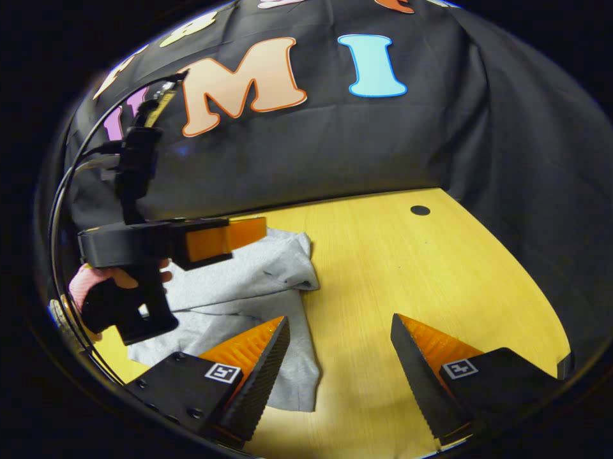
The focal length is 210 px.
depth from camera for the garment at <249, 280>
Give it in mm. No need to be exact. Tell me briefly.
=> 351 millimetres from the camera.
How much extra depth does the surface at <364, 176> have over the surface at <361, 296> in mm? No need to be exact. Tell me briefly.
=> 257 millimetres.
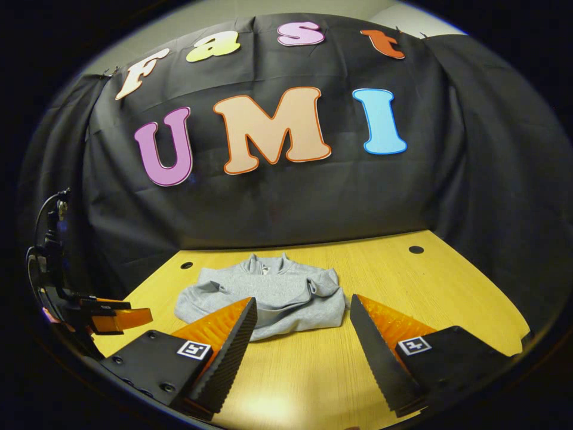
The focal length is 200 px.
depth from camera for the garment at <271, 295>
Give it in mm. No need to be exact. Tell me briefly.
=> 414 millimetres from the camera.
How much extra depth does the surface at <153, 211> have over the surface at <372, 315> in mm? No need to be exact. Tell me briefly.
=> 548 millimetres.
